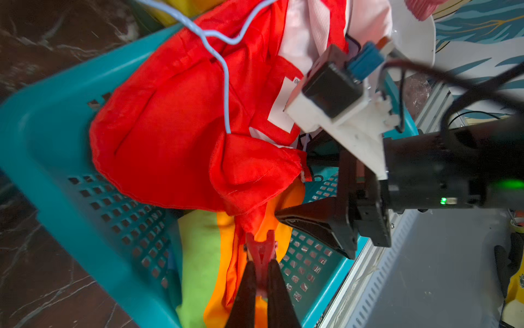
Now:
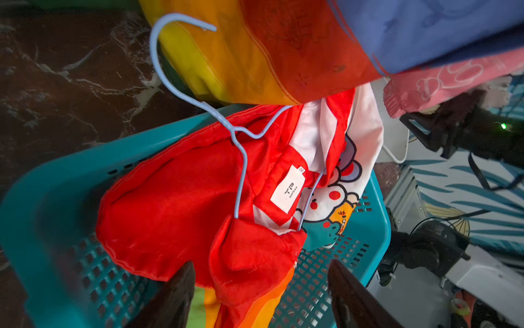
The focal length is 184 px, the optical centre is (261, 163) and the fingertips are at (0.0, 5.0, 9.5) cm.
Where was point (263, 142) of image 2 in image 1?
[243, 51]
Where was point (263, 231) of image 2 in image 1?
[260, 143]
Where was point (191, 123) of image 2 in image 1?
[158, 38]
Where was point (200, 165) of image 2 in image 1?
[186, 93]
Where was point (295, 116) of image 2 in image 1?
[279, 19]
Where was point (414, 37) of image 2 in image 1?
out of view
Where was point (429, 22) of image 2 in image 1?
out of view
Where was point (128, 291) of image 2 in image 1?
[146, 224]
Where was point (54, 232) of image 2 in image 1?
[53, 160]
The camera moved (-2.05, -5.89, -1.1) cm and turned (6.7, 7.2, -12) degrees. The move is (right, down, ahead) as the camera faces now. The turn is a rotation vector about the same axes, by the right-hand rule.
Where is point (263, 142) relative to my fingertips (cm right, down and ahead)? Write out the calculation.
Same point in image 1: (243, 51)
Lens distortion: small
Corrected for the turn = (243, 51) rotated by (-6.7, -7.2, 12) degrees = (242, 74)
Disparity in y = 74 - 142 = -68 px
Pixels from centre = 74 - 163 = -89 px
Depth = (focal length · move down - pixels from centre · move ahead) / disparity = (184 · (-5.89) - (-89) · (-1.1)) / (-68) = (-1083.76 - 97.9) / (-68) = -1181.66 / (-68) = 17.4 cm
Right of the camera ≈ 0.1 cm
Down from the camera ≈ -1.8 cm
From the fingertips = (right, down, depth) - fingertips = (0.1, -1.8, 17.4) - (0.0, 5.0, 9.5) = (0.1, -6.8, 7.9) cm
Between the fingers? no
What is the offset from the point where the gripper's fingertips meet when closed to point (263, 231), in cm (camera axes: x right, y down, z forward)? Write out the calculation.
Same point in image 1: (260, 143)
Lens distortion: small, but non-square pixels can throw off triangulation
Estimated depth ≈ 16.8 cm
Right of the camera ≈ 0.2 cm
Down from the camera ≈ 5.9 cm
From the fingertips = (right, down, depth) - fingertips = (0.2, 5.9, 16.8) - (0.0, 5.0, 9.5) = (0.2, 0.9, 7.3) cm
Between the fingers? no
